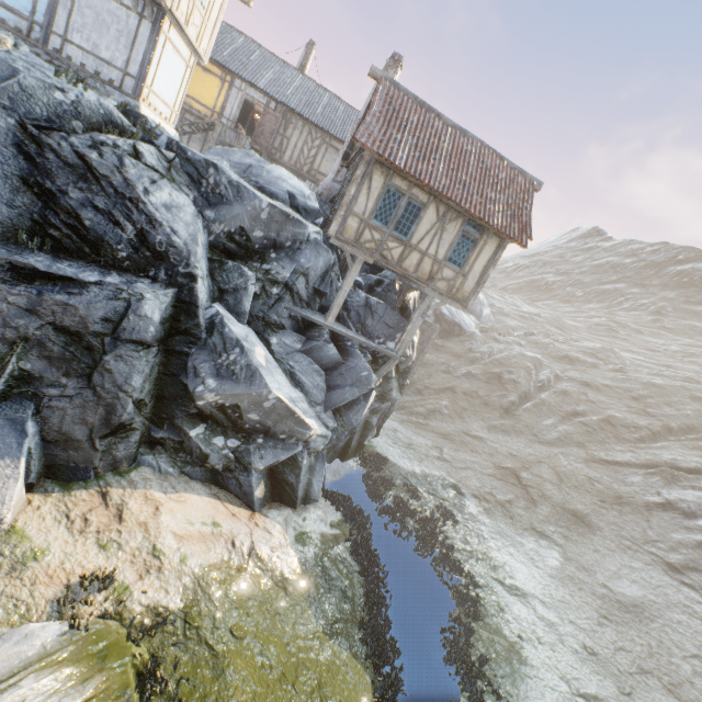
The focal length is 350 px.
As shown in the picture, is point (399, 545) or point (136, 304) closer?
point (136, 304)

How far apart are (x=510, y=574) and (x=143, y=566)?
1495 centimetres

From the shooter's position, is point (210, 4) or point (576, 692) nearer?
point (576, 692)

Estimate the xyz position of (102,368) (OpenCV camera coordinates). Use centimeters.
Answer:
(-536, 37, 758)

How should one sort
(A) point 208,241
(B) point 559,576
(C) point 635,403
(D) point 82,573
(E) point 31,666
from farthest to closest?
(C) point 635,403
(B) point 559,576
(A) point 208,241
(D) point 82,573
(E) point 31,666

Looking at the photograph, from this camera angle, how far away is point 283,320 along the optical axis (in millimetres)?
13500

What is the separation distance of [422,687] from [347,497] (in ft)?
23.3

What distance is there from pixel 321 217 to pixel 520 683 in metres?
17.5

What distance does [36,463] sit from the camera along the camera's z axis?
728 cm

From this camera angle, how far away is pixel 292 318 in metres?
14.1

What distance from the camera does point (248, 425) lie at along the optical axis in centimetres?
1105

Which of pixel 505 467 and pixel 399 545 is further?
pixel 505 467

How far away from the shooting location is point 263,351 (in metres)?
11.3

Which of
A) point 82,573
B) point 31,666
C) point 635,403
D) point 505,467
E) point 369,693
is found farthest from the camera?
point 635,403

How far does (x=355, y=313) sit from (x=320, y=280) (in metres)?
2.22

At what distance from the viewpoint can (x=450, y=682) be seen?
9992mm

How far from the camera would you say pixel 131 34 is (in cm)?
1171

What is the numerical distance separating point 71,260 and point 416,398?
86.9 feet

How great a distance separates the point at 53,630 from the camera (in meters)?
5.67

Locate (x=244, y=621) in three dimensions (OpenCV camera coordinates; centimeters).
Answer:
(-241, 608, 790)

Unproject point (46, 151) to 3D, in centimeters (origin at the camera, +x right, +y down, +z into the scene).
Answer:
(-624, -408, 720)

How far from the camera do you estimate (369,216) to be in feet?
41.1

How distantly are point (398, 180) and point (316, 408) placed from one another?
28.8 feet
